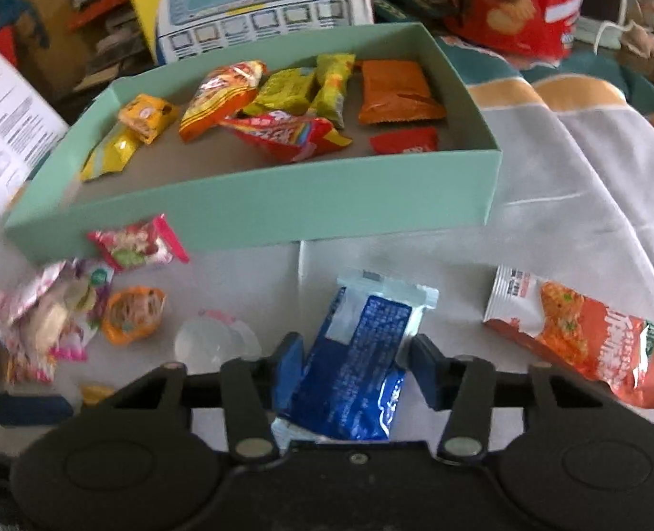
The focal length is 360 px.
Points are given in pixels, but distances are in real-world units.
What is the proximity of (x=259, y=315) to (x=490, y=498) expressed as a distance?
0.166 meters

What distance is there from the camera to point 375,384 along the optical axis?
5.90 inches

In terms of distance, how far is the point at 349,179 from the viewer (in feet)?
0.590

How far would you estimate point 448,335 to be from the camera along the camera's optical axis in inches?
6.68

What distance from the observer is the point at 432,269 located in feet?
0.635

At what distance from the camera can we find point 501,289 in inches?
6.57

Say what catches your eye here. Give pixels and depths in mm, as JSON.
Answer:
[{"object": "orange-red packet", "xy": [591, 339], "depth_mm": 139}]

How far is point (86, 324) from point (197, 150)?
0.594ft

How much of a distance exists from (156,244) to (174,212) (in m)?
0.026

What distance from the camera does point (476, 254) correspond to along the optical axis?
195 millimetres

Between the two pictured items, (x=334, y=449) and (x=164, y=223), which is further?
(x=164, y=223)

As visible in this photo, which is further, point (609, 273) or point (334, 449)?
point (609, 273)

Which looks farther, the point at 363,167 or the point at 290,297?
the point at 290,297

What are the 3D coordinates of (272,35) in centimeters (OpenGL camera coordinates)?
(-7.6, 29.4, -38.4)

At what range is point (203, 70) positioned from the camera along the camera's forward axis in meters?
0.345

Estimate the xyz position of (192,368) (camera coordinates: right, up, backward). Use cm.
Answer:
(-7.4, -5.6, -17.8)

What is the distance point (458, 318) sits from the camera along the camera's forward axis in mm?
174

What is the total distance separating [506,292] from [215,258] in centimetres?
17.6
